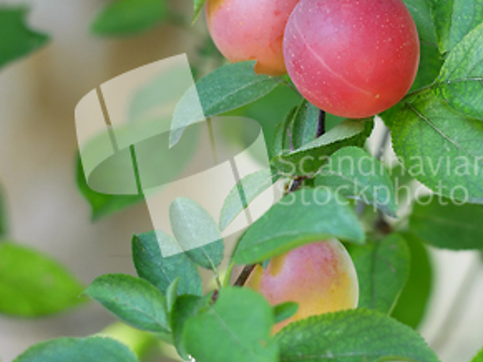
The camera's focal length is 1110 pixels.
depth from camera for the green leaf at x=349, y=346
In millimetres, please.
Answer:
268 mm
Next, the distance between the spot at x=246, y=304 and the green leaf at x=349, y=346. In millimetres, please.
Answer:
33 mm
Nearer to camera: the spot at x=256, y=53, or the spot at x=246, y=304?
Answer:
the spot at x=246, y=304
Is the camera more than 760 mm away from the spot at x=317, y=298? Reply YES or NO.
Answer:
NO
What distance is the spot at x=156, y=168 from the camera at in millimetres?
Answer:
385 mm
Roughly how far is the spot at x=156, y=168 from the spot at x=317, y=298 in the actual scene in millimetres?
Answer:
100 mm
